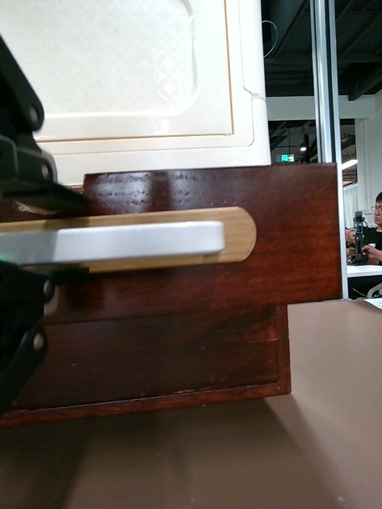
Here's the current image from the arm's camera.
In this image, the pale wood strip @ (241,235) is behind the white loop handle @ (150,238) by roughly 0.027m.
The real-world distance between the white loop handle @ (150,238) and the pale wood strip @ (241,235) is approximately 0.052m.
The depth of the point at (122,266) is 0.145m.
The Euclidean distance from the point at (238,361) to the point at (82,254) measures 0.197m.
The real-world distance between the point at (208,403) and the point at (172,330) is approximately 0.072m.
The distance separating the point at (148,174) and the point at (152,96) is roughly 0.153m.
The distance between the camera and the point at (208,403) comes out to 0.273m.
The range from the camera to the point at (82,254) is 0.135m.
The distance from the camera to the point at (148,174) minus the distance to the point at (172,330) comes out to -0.111m.
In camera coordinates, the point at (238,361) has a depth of 0.279m.
